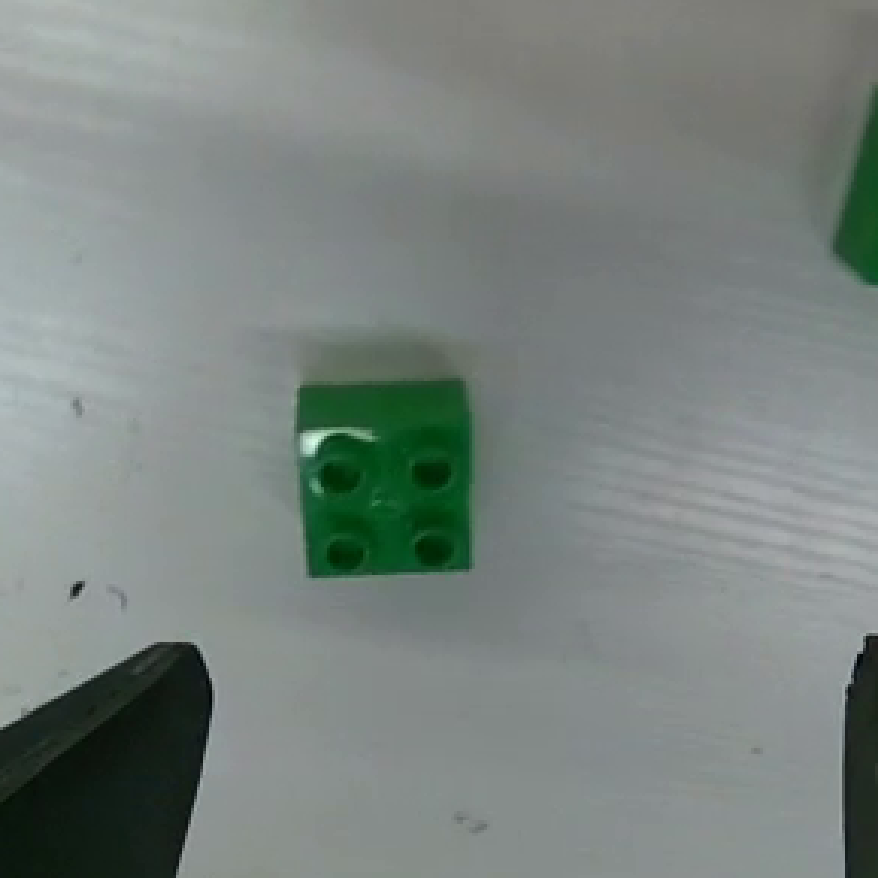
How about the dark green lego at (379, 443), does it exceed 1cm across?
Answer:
yes
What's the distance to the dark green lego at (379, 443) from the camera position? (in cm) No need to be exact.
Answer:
21
